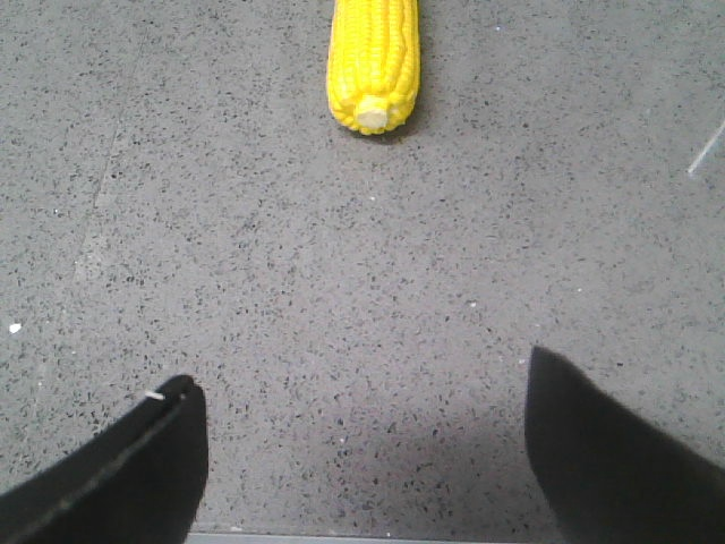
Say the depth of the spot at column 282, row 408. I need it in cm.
Maybe 24.9 cm.
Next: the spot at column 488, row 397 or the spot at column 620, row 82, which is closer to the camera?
The spot at column 488, row 397, I think.
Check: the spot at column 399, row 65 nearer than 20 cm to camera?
No
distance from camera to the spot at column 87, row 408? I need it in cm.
Roughly 24.9 cm.
